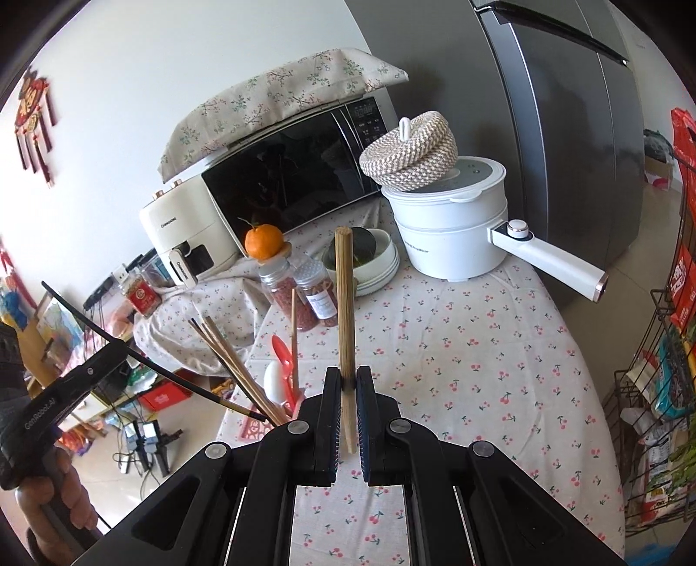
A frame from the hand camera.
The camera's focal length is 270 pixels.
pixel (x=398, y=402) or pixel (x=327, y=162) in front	pixel (x=398, y=402)
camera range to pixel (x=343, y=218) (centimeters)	68.3
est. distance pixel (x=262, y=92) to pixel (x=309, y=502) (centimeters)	72.4
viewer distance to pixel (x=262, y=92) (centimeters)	40.8
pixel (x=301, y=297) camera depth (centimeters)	48.3
